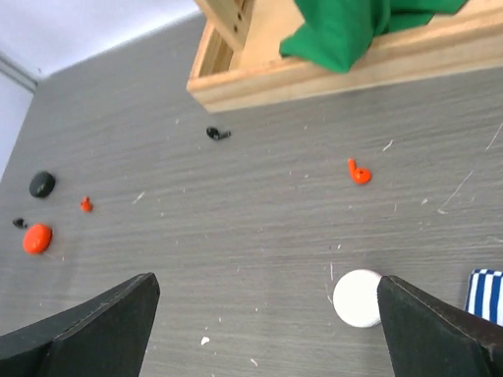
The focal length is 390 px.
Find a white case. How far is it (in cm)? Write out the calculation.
Location: (358, 297)
Endpoints: (356, 327), (357, 269)
Size in pixels = sqrt((357 - 356)**2 + (327 - 269)**2) = 58 px
Actual size ~ 4.9 cm
Distance = focal length * actual size / size in pixels = 390 * 4.9 / 58 = 32.9 cm
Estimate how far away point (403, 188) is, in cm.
35.4
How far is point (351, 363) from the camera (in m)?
0.33
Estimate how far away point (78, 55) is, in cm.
78.2
